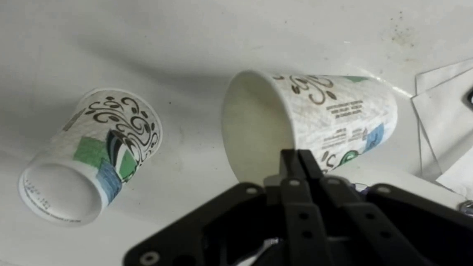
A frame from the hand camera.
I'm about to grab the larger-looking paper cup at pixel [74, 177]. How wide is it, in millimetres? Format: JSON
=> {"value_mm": 62}
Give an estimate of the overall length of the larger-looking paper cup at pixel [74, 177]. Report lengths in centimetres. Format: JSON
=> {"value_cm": 13.0}
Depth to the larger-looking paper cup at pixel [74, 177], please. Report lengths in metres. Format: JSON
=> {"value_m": 0.214}
